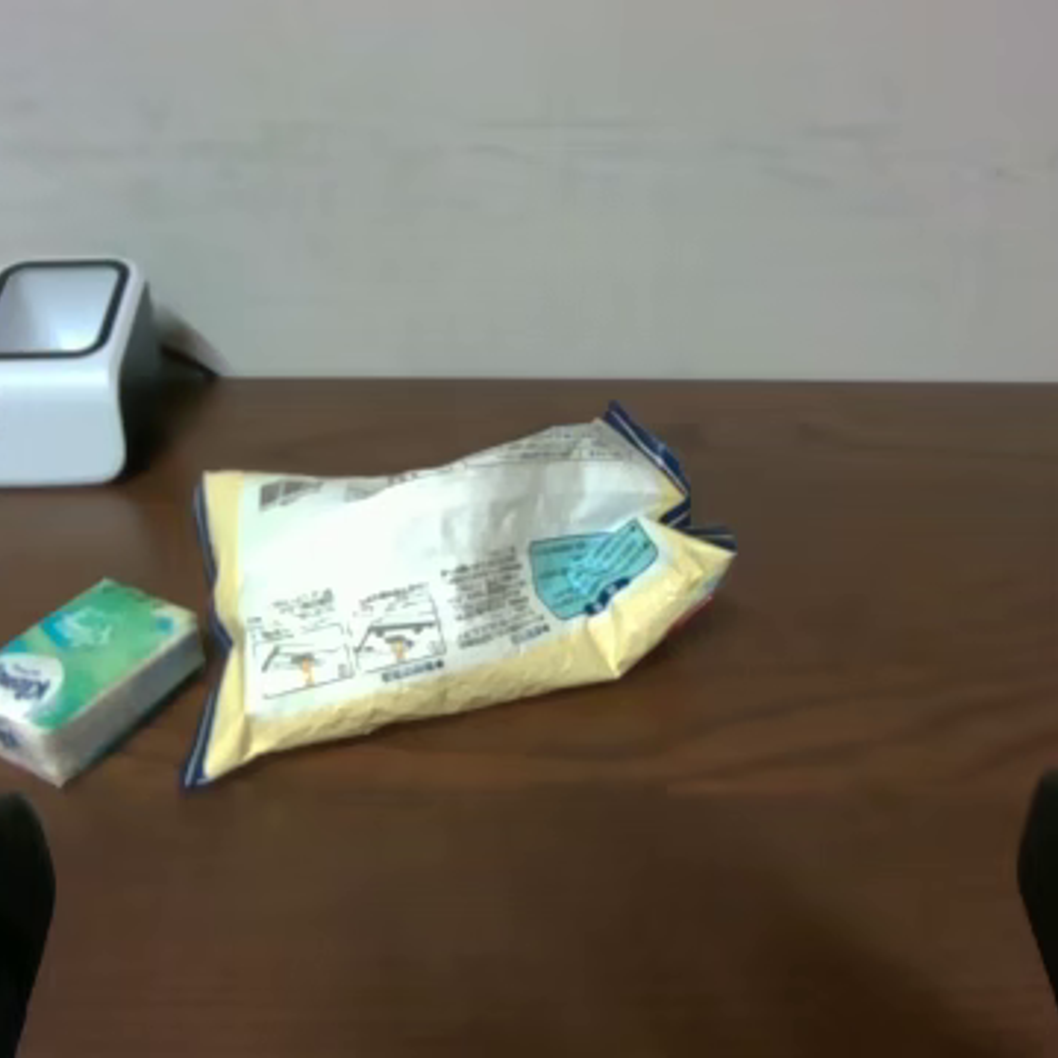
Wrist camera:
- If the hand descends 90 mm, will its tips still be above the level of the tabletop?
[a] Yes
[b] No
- a
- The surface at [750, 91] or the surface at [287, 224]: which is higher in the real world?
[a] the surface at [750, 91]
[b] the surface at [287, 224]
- a
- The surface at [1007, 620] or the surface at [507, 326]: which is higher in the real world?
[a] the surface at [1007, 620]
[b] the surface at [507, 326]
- b
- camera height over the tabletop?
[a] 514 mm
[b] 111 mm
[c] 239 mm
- c
